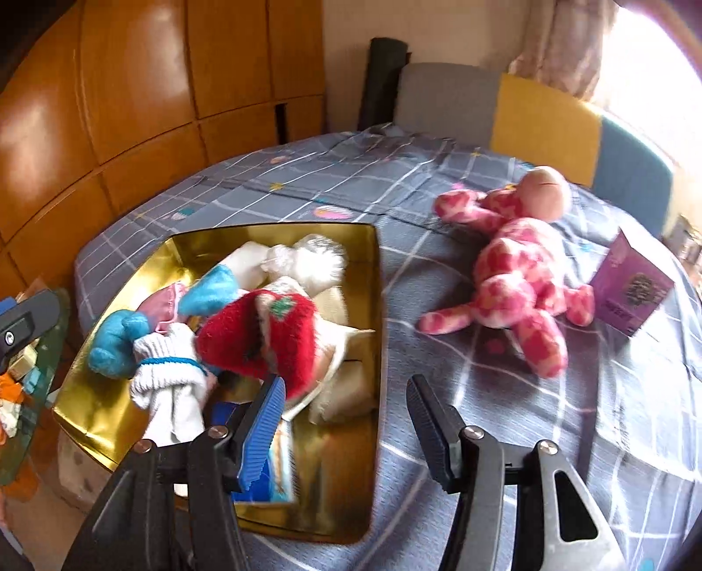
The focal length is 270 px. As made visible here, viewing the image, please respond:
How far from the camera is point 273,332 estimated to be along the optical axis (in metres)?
0.139

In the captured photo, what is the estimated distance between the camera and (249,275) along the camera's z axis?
0.262 metres

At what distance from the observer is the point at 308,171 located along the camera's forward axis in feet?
1.814

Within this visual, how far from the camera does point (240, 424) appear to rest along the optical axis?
0.262 ft

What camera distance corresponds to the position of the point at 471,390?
0.636ft

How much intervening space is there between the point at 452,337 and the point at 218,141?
1011 millimetres

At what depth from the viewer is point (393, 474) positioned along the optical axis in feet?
0.509

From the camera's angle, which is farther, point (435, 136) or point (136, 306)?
point (435, 136)

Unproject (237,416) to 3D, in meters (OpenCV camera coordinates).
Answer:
(-0.038, 0.038, 0.084)

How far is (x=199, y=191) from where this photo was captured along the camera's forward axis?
0.538 meters

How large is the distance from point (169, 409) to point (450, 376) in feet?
0.663

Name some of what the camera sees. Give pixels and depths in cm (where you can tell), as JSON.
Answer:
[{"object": "pink spotted giraffe plush", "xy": [518, 272]}, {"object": "blue plush", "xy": [116, 340], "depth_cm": 15.3}, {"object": "purple card", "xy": [630, 291]}, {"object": "red strawberry doll", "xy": [267, 338], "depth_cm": 14.1}, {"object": "gold tin", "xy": [371, 272]}]

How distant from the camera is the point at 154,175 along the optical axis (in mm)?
631

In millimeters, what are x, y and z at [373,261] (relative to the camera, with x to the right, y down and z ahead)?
(30, -48, 282)

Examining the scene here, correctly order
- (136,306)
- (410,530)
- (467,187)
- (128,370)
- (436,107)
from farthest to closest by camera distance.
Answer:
(436,107), (467,187), (136,306), (128,370), (410,530)

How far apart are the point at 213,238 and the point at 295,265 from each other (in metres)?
0.146

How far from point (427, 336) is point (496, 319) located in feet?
0.249

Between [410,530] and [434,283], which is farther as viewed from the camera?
[434,283]
